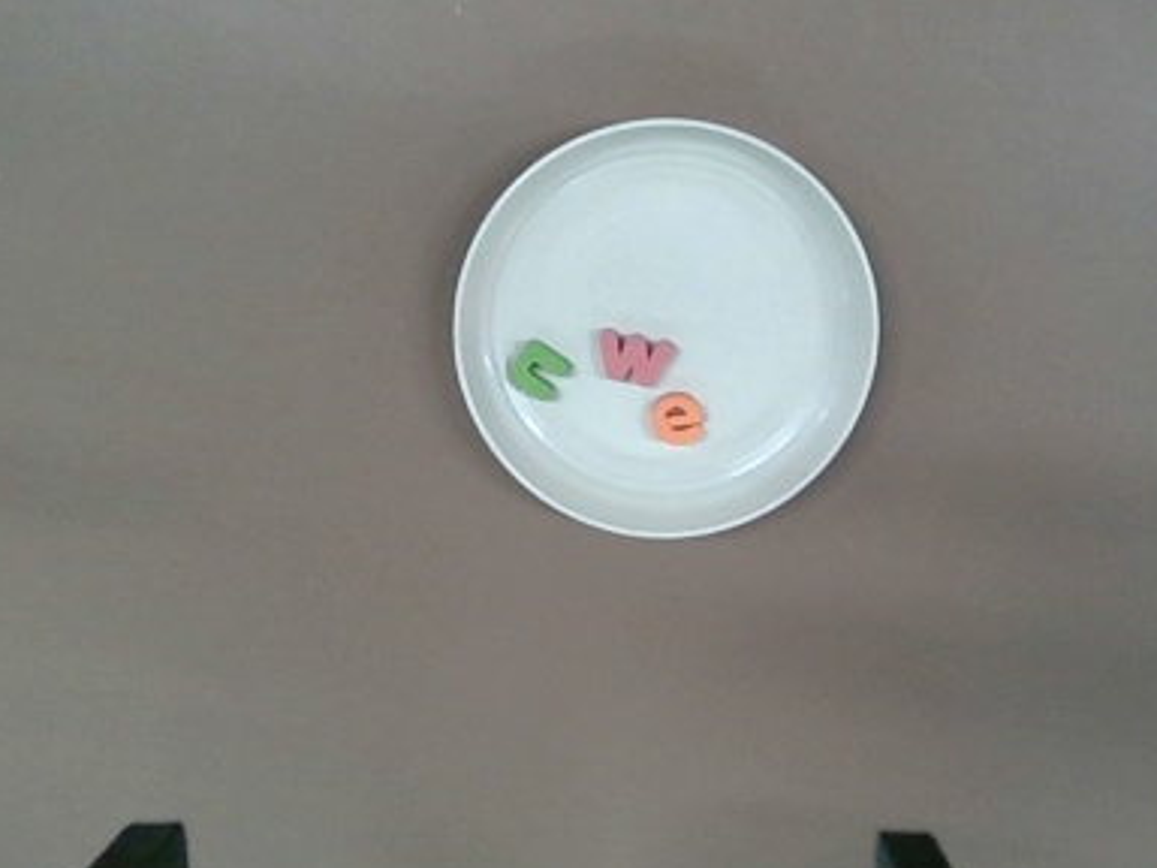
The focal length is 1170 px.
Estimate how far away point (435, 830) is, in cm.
64.4
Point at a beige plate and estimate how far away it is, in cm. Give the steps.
Pixel: (781, 218)
Endpoints: (453, 328), (878, 328)
Apparent span = 878 - 453 = 425 px
Actual span ~ 19.8 cm
Depth = focal length * actual span / apparent span = 1170 * 19.8 / 425 = 54.5 cm
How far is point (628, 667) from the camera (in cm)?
61.3
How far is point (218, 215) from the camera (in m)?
0.560
